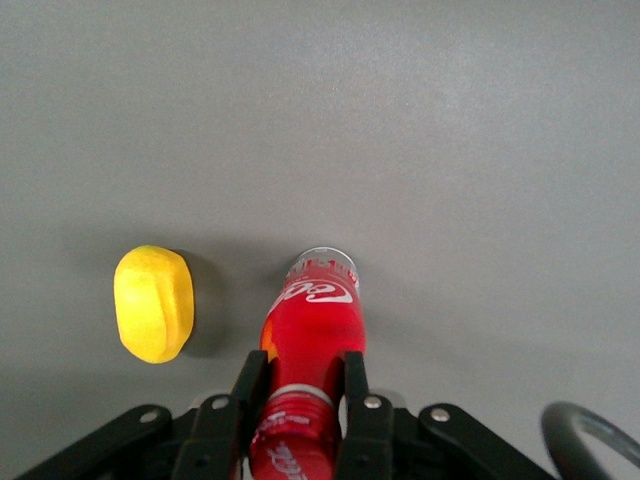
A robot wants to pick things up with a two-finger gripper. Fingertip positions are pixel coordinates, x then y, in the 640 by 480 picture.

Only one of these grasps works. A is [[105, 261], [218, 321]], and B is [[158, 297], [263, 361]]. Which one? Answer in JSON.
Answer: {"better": "A", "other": "finger_hits_object"}

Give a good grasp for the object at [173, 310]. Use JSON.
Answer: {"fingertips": [[146, 236], [183, 355]]}

